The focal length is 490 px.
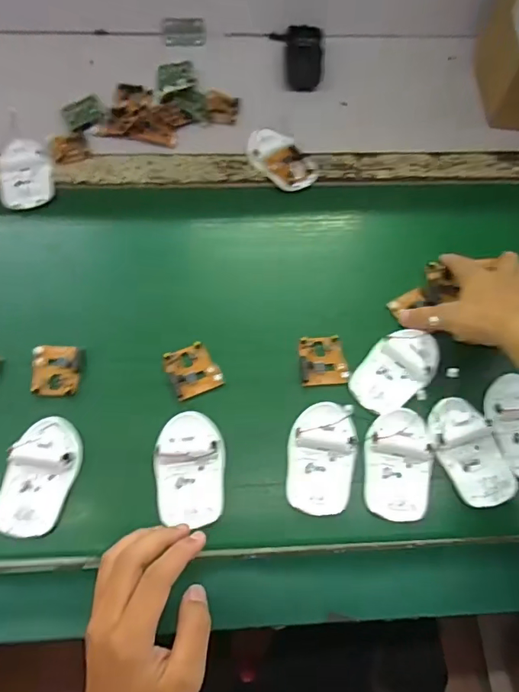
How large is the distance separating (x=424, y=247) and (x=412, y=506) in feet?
1.697

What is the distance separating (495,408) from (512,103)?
400 millimetres

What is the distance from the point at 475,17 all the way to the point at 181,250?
53.3 centimetres

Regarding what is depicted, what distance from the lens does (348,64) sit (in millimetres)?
730

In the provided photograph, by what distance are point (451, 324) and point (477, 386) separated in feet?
0.261

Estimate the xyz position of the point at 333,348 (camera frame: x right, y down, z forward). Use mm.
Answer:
(74, 3, 492)

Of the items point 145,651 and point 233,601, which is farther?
point 233,601

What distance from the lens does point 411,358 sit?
1.549ft

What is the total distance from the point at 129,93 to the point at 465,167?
1.465ft

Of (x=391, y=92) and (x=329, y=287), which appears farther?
(x=329, y=287)

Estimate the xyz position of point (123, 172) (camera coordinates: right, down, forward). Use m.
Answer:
(-0.163, -0.208, 0.584)

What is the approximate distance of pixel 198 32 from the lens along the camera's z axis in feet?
2.306

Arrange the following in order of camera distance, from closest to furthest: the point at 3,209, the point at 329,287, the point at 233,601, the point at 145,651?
the point at 145,651, the point at 233,601, the point at 3,209, the point at 329,287

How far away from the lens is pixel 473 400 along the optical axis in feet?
1.584

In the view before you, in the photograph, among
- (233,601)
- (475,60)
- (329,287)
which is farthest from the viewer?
(329,287)

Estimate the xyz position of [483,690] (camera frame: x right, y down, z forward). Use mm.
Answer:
(469, 722, 1023)

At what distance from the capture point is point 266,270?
84.4 cm

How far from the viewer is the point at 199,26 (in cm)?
69.3

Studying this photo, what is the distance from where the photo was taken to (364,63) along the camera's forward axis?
2.397ft

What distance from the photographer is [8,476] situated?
0.429 meters

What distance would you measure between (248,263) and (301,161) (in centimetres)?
26.9

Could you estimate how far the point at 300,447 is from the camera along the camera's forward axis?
45.1cm

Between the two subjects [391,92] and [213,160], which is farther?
[391,92]
